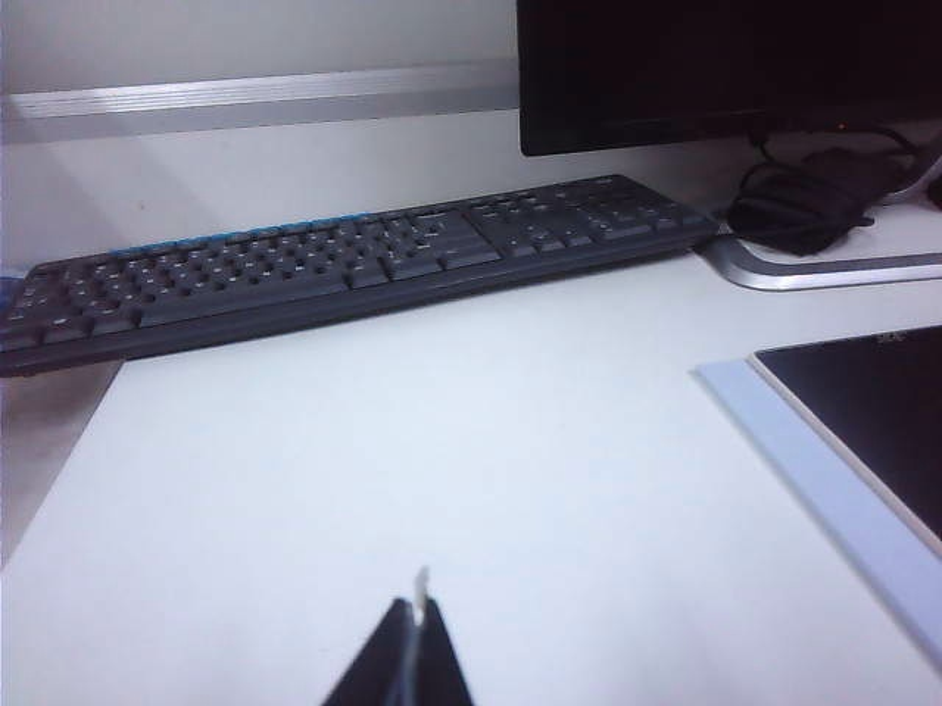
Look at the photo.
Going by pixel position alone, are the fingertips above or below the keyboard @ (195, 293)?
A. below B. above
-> A.
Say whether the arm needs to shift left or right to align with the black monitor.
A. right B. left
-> A.
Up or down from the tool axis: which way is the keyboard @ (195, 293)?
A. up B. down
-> B.
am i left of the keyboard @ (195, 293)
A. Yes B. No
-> B.
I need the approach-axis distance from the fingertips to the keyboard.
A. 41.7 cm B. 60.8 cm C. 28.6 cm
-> C.
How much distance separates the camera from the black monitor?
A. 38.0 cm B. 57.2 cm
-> A.
